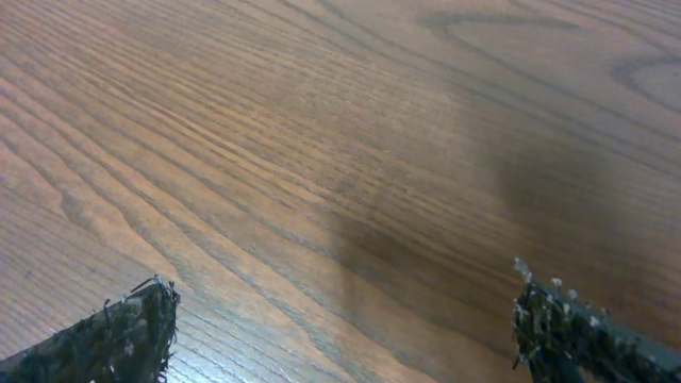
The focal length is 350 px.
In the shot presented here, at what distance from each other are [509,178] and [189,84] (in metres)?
0.225

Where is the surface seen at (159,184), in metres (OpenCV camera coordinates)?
(-0.114, -0.003, 0.219)

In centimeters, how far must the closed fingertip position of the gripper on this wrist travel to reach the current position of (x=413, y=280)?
11.0

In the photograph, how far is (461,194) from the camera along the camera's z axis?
0.212 meters

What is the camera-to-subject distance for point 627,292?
18.9 cm

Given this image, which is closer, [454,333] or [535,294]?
[535,294]

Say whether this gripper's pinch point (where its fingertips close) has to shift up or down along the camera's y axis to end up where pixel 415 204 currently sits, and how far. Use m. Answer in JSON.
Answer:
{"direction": "up", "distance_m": 0.026}

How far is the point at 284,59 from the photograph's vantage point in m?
0.251

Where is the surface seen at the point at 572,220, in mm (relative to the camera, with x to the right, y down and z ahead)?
(140, 18, 204)

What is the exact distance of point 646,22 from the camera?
0.253 meters

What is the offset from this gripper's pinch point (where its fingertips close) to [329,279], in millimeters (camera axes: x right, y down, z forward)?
(-4, 16, 101)

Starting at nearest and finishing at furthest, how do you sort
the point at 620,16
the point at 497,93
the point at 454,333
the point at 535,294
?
the point at 535,294, the point at 454,333, the point at 497,93, the point at 620,16

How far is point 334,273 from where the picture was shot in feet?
0.647

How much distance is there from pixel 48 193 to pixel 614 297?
34.5 centimetres

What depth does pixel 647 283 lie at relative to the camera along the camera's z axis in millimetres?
191

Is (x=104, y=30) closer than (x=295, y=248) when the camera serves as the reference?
No

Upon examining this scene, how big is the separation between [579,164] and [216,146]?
0.233m

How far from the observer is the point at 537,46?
0.817 feet

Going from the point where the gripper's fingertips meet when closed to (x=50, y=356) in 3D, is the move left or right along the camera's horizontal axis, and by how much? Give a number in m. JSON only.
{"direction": "left", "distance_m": 0.052}

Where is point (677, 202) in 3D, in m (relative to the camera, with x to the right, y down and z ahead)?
(0.204, 0.008, 0.206)

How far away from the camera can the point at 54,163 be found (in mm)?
226

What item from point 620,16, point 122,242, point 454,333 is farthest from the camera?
point 620,16

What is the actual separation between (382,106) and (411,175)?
5.3cm

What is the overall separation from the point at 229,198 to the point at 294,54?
0.381 feet

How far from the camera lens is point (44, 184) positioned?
0.726 feet

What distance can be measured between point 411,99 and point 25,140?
0.265 m

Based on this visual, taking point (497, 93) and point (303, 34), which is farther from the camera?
point (303, 34)
